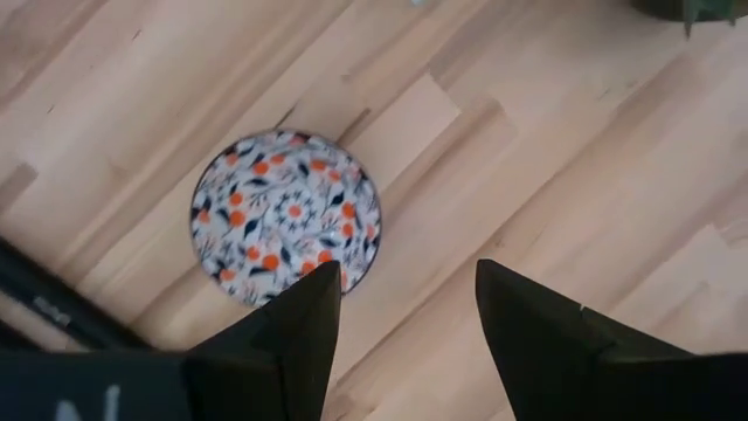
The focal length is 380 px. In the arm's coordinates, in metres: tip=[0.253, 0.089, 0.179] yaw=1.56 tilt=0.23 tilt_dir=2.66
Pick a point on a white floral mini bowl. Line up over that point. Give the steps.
White floral mini bowl: at (286, 215)
Spot straight below the gripper: (369, 213)
Error right in the picture ≈ -0.060 m
Error up in the picture ≈ -0.008 m
Picture right, in the arm's axes = (cos(yaw), sin(yaw)) = (cos(1.56), sin(1.56)) = (0.011, 1.000)
Picture up, in the arm's axes = (-sin(yaw), cos(yaw)) = (-1.000, 0.011)
Move = error right * picture right + error up * picture up = -0.060 * (0.011, 1.000) + (-0.008) * (-1.000, 0.011) = (0.007, -0.060) m
Target = tip + move = (0.253, 0.089) + (0.007, -0.060) = (0.260, 0.029) m
Distance to move = sqrt(0.007^2 + (-0.060)^2) = 0.060 m
Lined up before the move (within 0.02 m)? 0.060 >= 0.02, so no
